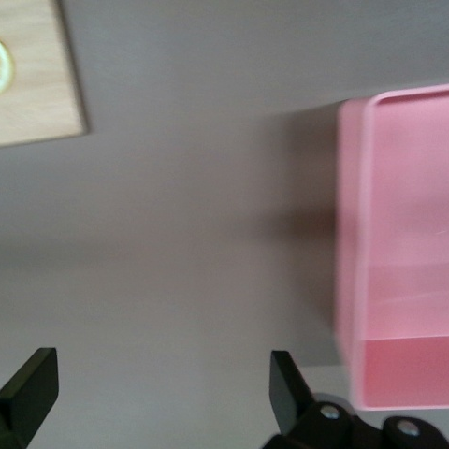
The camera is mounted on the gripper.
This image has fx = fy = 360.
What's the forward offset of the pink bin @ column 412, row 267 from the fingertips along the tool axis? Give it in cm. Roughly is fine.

Approximately 26 cm.

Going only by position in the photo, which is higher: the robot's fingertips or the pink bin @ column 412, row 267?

The pink bin @ column 412, row 267.

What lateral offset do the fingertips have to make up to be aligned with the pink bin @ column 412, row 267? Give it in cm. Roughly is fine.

Right by 27 cm.

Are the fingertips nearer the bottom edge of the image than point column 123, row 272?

Yes.

